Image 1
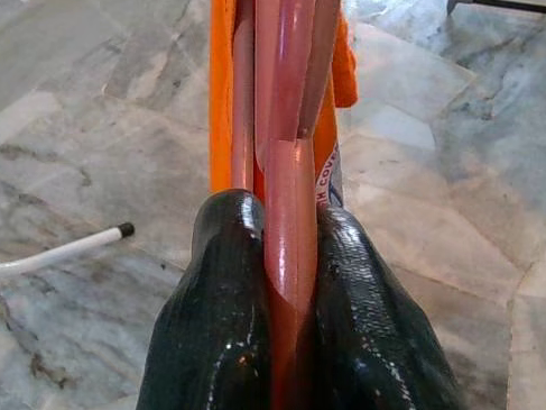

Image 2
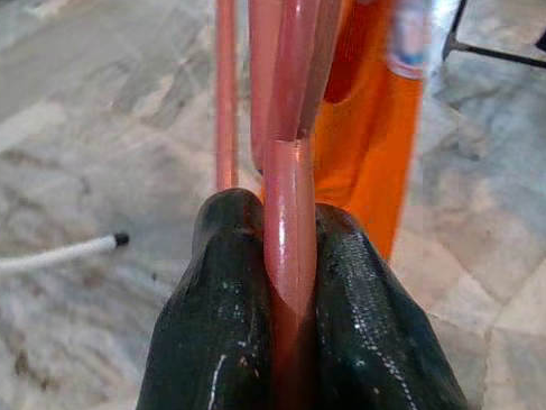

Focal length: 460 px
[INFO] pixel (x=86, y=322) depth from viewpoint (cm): 80.1
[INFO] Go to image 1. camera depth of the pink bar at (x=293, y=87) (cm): 7.6
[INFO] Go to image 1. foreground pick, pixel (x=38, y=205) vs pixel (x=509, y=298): pixel (x=509, y=298)
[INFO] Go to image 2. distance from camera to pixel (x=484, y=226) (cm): 92.7
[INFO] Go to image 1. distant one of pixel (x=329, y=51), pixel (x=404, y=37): pixel (x=404, y=37)
